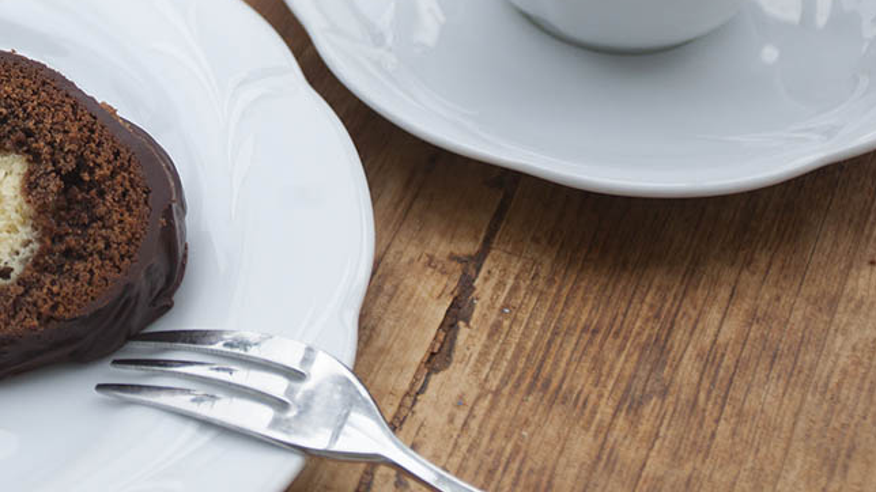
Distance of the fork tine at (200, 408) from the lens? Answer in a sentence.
That's 385 mm.
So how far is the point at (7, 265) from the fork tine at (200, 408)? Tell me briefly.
Looks like 47 mm.
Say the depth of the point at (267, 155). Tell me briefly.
426 mm.
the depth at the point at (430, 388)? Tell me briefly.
Roughly 410 mm.
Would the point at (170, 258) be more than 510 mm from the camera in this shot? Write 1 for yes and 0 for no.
0
